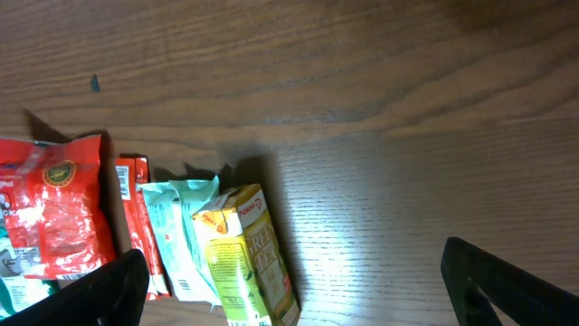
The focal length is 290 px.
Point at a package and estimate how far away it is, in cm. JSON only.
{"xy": [238, 240], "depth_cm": 21.0}
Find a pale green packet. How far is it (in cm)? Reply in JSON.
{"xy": [175, 198], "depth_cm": 25.3}
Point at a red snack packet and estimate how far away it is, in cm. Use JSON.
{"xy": [131, 167], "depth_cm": 28.0}
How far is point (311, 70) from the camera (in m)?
0.222
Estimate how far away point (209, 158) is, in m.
0.262
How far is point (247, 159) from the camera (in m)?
0.253
